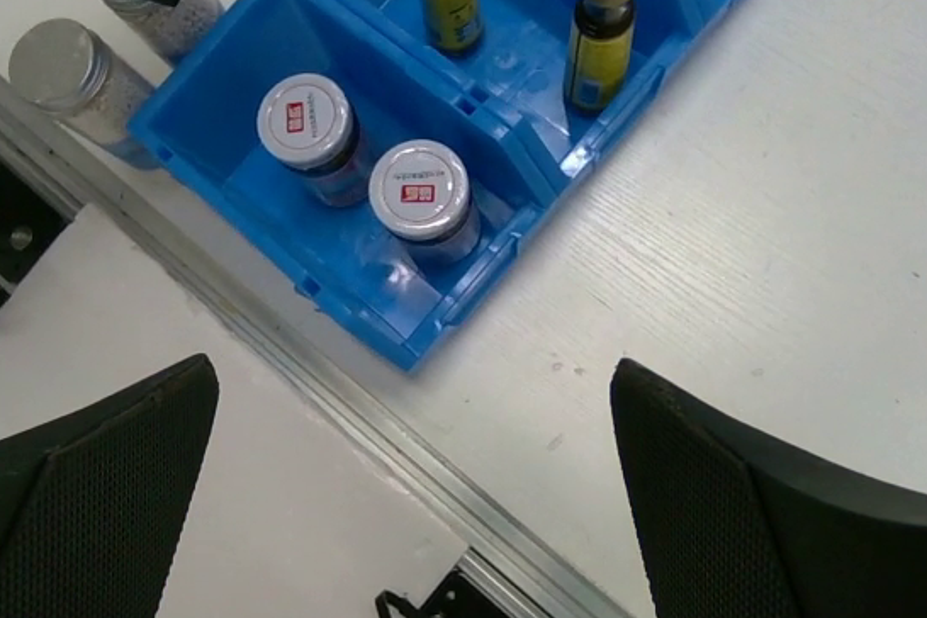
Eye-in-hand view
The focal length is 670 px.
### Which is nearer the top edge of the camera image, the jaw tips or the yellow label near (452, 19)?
The yellow label near (452, 19) is closer to the top edge than the jaw tips.

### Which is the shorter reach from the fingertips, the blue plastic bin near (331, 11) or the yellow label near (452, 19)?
If you compare the blue plastic bin near (331, 11) and the yellow label near (452, 19), the one nearest the gripper jaws is the blue plastic bin.

